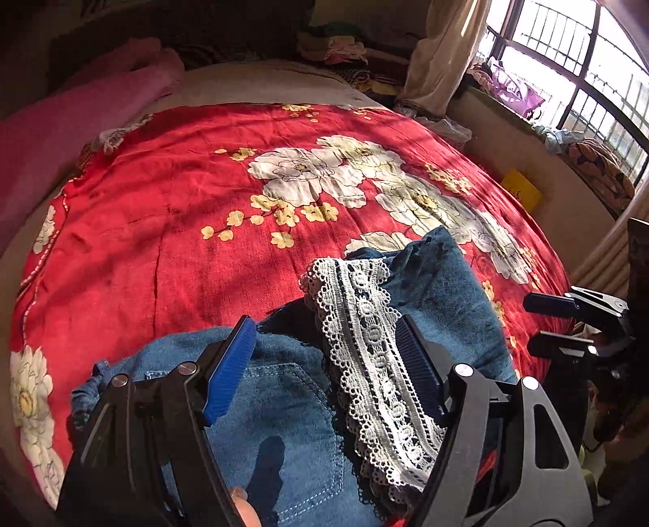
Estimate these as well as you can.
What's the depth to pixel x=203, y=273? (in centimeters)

20.6 cm.

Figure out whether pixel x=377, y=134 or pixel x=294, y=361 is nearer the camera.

Pixel x=294, y=361.

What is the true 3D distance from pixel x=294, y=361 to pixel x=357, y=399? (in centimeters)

4.8 cm.

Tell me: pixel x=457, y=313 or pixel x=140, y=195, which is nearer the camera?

Pixel x=457, y=313.

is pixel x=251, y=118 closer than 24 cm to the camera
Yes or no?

No.

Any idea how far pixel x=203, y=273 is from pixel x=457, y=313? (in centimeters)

22.7 cm.

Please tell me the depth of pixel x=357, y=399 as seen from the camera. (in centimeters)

14.0 cm.

